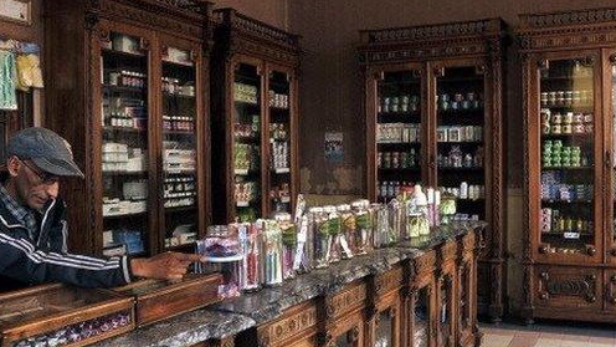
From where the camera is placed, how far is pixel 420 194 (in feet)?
14.2

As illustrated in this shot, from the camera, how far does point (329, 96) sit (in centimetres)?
761

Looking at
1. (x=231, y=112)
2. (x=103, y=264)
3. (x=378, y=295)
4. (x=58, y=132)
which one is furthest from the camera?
(x=231, y=112)

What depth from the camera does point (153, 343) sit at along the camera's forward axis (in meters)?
1.79

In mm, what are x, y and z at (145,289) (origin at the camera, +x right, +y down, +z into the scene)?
(-553, 394, 2220)

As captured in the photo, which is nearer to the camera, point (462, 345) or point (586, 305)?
point (462, 345)

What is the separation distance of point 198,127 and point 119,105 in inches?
32.5

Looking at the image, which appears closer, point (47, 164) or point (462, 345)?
point (47, 164)

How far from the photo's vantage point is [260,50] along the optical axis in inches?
252

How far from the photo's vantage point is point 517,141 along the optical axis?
665 centimetres

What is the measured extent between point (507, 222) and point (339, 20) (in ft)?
9.73

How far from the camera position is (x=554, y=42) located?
611 centimetres

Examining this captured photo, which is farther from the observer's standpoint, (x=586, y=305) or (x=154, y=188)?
(x=586, y=305)

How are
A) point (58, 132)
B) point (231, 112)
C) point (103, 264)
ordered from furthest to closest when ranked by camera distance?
point (231, 112), point (58, 132), point (103, 264)

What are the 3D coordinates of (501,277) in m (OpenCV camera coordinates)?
(1.90, 1.03, 6.38)

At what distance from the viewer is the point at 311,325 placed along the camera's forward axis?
2.67m

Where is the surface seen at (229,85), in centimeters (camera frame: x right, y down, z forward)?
(-71, -80, 594)

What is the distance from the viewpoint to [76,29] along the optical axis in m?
4.46

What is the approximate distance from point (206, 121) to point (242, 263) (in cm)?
338

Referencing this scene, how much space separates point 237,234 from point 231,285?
7.6 inches

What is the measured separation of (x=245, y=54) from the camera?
6152 millimetres

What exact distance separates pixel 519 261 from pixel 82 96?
14.8ft

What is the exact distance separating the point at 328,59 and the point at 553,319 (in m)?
3.73
